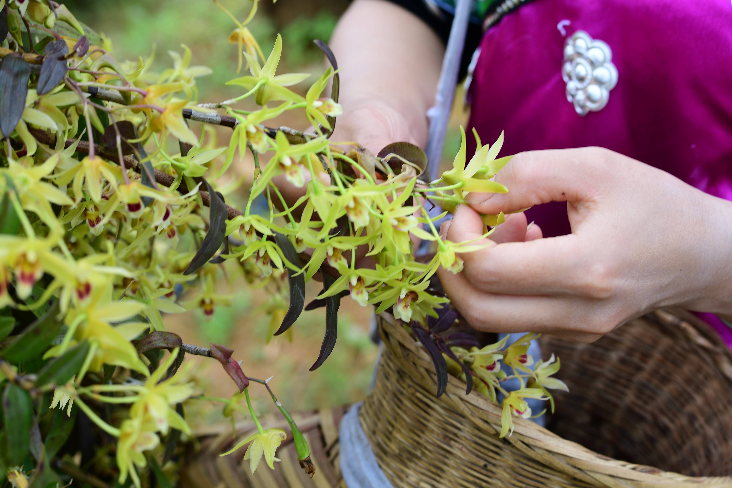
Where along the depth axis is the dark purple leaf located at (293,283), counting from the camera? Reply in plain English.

The z-distance from the camera to the dark purple leaf located at (293,283) is 264mm.

